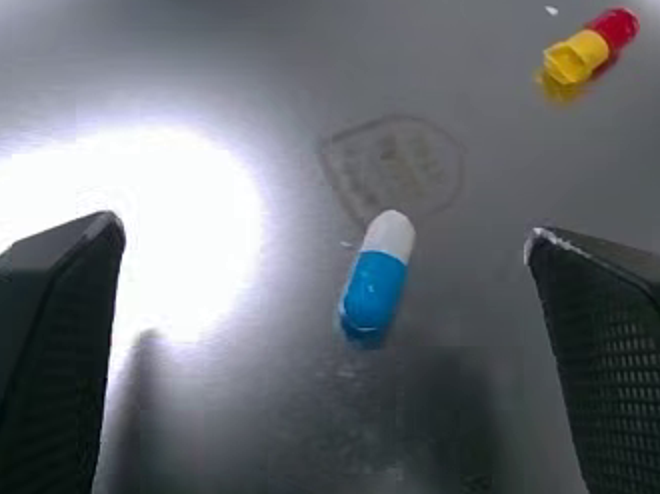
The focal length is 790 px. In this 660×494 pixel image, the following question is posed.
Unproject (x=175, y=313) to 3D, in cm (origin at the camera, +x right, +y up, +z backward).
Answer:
(-2.4, -1.0, -11.9)

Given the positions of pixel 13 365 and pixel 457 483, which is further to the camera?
pixel 457 483

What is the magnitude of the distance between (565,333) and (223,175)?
59 mm

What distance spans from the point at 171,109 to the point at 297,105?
22 mm

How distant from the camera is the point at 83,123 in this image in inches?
5.10

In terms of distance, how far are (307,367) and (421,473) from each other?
0.072 feet

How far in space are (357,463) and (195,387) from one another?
0.085ft

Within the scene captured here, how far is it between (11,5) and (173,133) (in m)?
0.041

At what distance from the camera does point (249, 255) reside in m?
0.125

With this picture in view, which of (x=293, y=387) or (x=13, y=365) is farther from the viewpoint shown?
(x=293, y=387)

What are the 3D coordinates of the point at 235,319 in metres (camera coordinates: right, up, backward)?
(-0.015, -0.011, -0.120)

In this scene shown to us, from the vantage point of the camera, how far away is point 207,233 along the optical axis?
0.410ft

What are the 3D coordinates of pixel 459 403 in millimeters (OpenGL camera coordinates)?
(19, -23, -120)

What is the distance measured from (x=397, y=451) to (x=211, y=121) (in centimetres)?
6.2

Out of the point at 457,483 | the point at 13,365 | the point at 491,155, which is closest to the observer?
the point at 13,365

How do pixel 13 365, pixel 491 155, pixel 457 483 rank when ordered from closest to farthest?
pixel 13 365 < pixel 457 483 < pixel 491 155

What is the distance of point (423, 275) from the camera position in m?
0.127

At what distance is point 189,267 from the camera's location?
0.122 m

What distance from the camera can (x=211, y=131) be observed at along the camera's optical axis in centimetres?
13.2

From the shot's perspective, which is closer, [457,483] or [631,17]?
[457,483]

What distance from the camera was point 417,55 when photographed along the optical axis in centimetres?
14.4

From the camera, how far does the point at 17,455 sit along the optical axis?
0.063m

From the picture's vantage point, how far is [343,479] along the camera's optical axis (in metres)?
0.113
